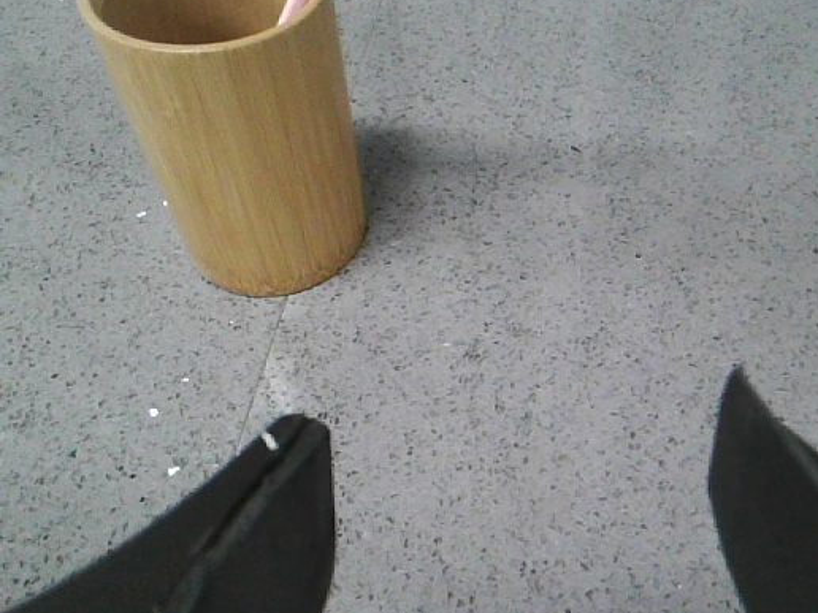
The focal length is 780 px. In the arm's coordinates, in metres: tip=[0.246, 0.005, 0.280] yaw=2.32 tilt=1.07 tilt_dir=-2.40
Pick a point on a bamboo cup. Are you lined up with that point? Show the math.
Bamboo cup: at (236, 113)
Going straight down, the gripper lands: below the image
Error right in the image ~ -0.091 m
Error up in the image ~ 0.154 m
Image right, in the arm's axes = (cos(yaw), sin(yaw)) = (cos(2.32), sin(2.32)) = (-0.681, 0.732)
Image up, in the arm's axes = (-sin(yaw), cos(yaw)) = (-0.732, -0.681)
Move = error right * image right + error up * image up = -0.091 * (-0.681, 0.732) + 0.154 * (-0.732, -0.681) = (-0.051, -0.171) m
New position = tip + move = (0.246, 0.005) + (-0.051, -0.171) = (0.195, -0.166) m
Distance to move = sqrt((-0.051)**2 + (-0.171)**2) = 0.178 m
Lined up (within 0.02 m)? 0.178 >= 0.02, so no
